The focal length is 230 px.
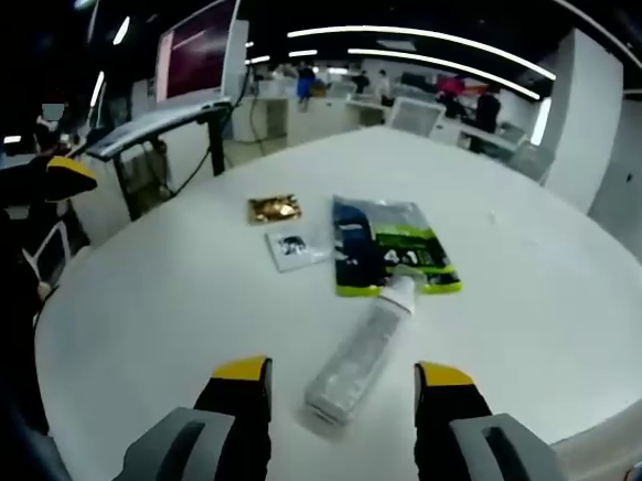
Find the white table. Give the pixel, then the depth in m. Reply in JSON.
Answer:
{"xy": [163, 332], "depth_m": 0.142}

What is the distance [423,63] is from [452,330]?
13.317ft

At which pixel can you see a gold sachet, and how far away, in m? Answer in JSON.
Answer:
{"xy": [274, 209], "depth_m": 0.280}

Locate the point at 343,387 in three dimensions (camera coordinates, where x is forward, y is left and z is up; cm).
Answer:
(9.9, -1.0, -7.3)

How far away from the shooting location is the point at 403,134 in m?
0.779

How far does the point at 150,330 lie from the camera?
0.141 m

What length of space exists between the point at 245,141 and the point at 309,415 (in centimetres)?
382.2

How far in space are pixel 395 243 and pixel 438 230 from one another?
77 millimetres

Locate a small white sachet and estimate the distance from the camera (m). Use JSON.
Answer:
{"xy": [295, 247], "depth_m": 0.224}

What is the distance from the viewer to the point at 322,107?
7.469 ft

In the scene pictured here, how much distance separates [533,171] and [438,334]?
200.7cm

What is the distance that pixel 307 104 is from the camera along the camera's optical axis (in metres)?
2.345

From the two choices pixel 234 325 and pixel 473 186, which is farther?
pixel 473 186

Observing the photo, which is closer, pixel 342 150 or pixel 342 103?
pixel 342 150

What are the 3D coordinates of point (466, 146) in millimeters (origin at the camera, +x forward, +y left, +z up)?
(1937, -1463, 1010)

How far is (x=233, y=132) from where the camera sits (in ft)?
10.797

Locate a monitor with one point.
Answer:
(201,51)

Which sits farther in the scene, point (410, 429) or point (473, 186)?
point (473, 186)

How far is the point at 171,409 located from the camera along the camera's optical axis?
0.096 meters

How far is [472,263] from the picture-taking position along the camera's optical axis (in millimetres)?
214

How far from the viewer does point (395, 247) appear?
8.85 inches
